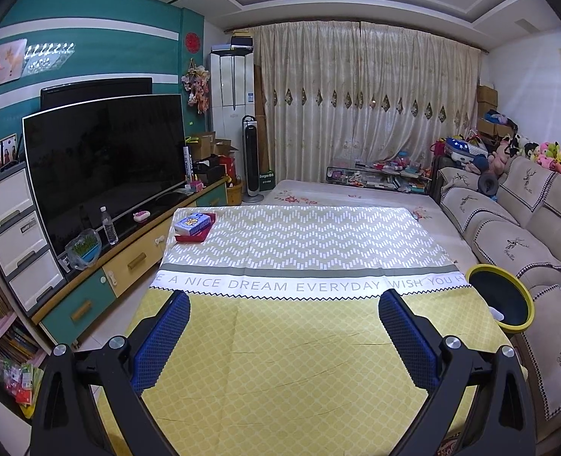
Q1. What is the depth value of the spot at pixel column 293, row 321? Use feet.
A1. approximately 1.0 feet

Q2. Is the spot at pixel column 231, row 56 nearer to the camera than the spot at pixel column 199, row 416, or the other way round?
A2. the spot at pixel column 199, row 416

Q3. Which would the camera see as farther away: the spot at pixel column 97, row 190 or the spot at pixel column 189, row 194?
A3. the spot at pixel column 189, row 194

Q4. How far is the spot at pixel column 401, row 177 from where the picture was taken? Use feet.
A4. approximately 7.8 feet

Q5. In this picture, how far from the camera is the spot at pixel column 138, row 70? Use feet.
A5. approximately 4.4 feet

Q6. How far is the spot at pixel column 401, row 177 to the spot at pixel column 293, row 321? Use feet.
A6. approximately 8.4 feet

